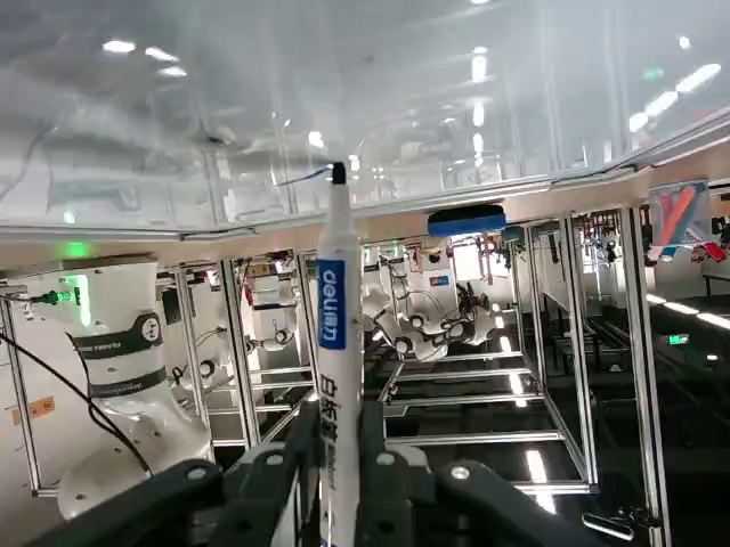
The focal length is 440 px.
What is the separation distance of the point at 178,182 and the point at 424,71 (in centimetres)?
11.5

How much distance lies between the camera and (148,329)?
70.4cm

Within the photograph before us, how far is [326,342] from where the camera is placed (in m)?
0.131

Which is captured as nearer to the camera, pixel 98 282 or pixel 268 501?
pixel 268 501

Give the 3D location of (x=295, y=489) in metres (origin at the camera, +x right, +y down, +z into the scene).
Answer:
(-0.018, 0.053, 0.111)

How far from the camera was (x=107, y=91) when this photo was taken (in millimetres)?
88

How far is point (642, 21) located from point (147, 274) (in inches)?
29.56

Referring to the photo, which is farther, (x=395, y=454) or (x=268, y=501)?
(x=395, y=454)

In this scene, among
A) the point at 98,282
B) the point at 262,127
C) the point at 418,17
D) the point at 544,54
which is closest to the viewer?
the point at 418,17

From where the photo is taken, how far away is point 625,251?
1.107 metres

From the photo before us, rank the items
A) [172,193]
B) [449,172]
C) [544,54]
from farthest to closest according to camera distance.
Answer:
[449,172], [172,193], [544,54]

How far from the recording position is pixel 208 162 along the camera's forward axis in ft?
0.493

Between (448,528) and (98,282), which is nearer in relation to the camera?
(448,528)

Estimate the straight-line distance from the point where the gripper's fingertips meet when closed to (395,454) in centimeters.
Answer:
5.0

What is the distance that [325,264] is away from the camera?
130 millimetres

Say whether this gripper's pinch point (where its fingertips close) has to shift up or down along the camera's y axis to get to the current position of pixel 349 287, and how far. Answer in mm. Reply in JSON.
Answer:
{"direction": "up", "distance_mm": 48}

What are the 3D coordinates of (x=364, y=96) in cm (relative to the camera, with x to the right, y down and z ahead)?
(-0.1, -4.6, 11.0)

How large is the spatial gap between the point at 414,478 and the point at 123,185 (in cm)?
14.3

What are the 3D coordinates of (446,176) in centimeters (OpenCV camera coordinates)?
(4.2, -5.5, 23.5)

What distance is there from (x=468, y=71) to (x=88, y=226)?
0.198 metres

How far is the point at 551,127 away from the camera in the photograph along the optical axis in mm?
161

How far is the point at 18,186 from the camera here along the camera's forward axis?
5.47 inches

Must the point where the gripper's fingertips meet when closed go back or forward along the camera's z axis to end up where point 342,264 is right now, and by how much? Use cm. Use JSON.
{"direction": "back", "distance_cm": 2.6}

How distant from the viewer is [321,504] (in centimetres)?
13.9

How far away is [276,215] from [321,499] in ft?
0.651

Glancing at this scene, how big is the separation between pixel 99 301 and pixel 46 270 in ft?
0.265

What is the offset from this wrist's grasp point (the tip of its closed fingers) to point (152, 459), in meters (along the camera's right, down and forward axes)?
(-0.324, 0.228, 0.524)
